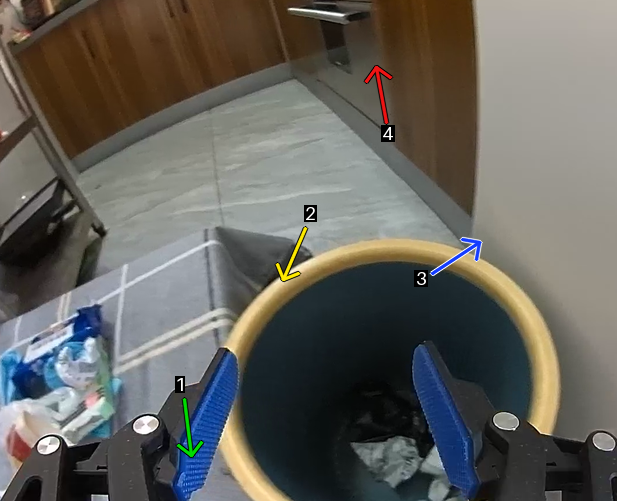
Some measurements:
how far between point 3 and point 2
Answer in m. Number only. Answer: 0.201
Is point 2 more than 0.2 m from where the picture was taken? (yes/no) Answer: Yes.
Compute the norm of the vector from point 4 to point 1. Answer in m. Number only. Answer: 0.755
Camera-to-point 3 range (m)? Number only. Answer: 0.340
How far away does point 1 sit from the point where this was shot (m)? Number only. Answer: 0.071
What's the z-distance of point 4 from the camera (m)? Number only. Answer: 0.669
